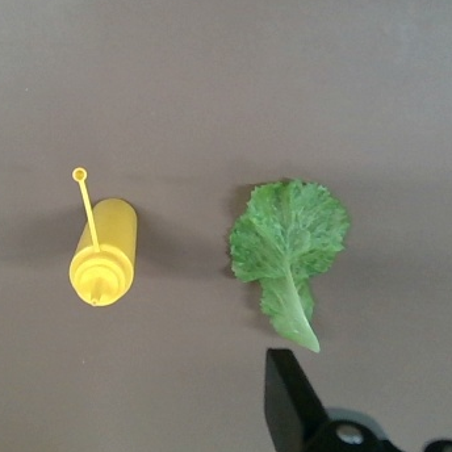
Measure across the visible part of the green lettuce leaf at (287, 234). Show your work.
True size ≈ 13.9 cm
Endpoints: (268, 315), (301, 181)
Apparent size = √((301 − 268)² + (315 − 181)²) = 138 px
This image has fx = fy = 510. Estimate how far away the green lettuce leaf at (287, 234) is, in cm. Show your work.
Depth = focal length × true size ÷ apparent size = 510 × 13.9 ÷ 138 = 51.4 cm
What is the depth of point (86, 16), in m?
0.471
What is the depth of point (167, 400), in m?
0.558
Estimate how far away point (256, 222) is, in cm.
49.3
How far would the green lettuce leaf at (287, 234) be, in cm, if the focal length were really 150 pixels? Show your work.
Depth = focal length × true size ÷ apparent size = 150 × 13.9 ÷ 138 = 15.1 cm
